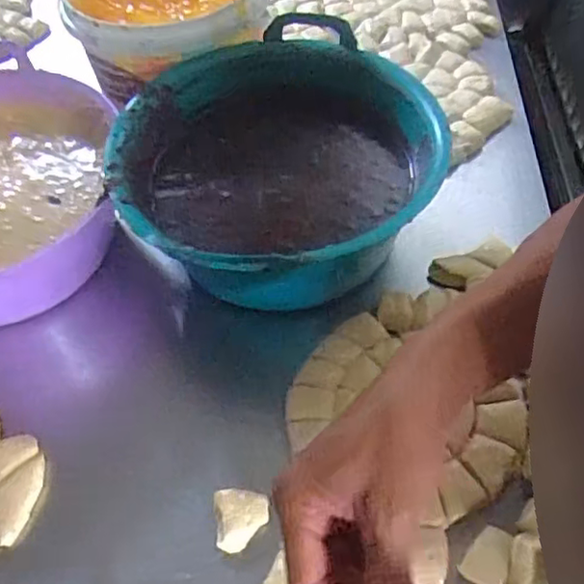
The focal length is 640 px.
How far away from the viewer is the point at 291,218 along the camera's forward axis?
0.597 metres

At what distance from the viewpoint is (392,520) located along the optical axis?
12.30 inches

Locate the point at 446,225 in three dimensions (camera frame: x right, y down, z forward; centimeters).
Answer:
(17.9, -7.8, 72.9)

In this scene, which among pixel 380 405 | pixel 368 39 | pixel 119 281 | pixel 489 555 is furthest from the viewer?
pixel 368 39

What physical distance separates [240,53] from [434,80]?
27.0cm

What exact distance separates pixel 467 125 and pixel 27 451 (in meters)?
0.571

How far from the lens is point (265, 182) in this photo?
0.618m

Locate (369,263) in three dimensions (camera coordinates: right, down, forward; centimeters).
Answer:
(7.4, -2.8, 60.6)

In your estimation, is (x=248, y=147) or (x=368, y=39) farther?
(x=368, y=39)

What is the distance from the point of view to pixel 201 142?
24.94 inches

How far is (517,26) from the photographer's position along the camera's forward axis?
2.139 metres

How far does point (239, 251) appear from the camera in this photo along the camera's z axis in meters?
0.564

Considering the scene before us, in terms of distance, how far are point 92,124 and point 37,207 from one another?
0.103m

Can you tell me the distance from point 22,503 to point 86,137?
35.2 cm

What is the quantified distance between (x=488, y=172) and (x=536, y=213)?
7.4 cm

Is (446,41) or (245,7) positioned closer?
(245,7)

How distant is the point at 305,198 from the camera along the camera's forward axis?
24.16 inches

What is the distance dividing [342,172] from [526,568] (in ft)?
1.218

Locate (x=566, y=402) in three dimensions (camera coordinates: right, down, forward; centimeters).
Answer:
(22.4, 8.9, 52.2)

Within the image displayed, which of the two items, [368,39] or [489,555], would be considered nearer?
[489,555]

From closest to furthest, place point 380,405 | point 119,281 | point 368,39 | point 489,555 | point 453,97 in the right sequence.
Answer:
point 380,405, point 489,555, point 119,281, point 453,97, point 368,39

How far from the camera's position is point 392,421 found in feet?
1.075

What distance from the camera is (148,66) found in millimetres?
660
